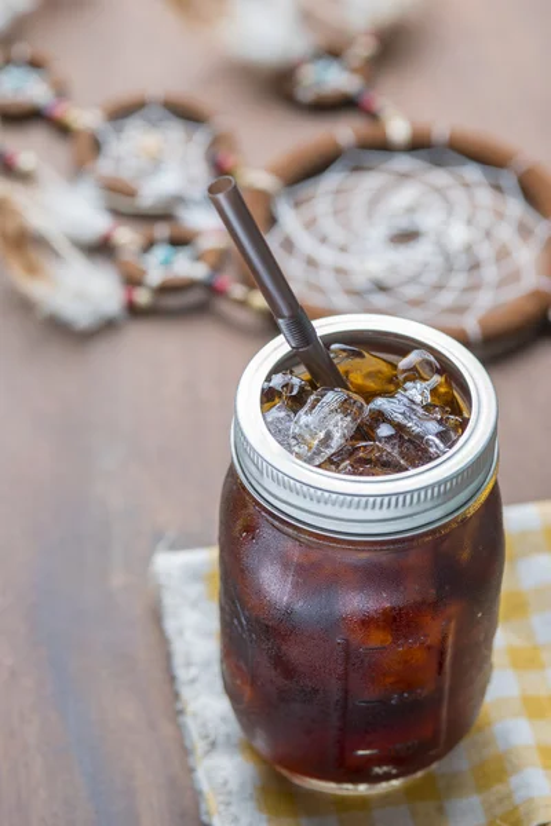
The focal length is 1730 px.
Prompt: How far does the glass jar located at (360, 584) extend at its longest?
Response: close to 134 millimeters

Prompt: Confirm or deny: the dreamcatcher hoop located at (188, 164) is wider than 30 millimeters. Return a boolean.
Response: True

Prompt: From this photo, how wide is the glass jar located at (360, 584)?
Response: roughly 77 millimeters

Prompt: Checking: how far is the glass jar located at (360, 584) from my camera right now?
Response: It's about 475 millimeters away.

Prompt: How wide is the brown plastic straw from the gripper's point of view?
Response: About 7 millimeters, judging by the image.

Prompt: How far does the ice cube located at (413, 423) lie from the point of view of this shot?
Response: The ice cube located at (413, 423) sits about 478 millimeters away.

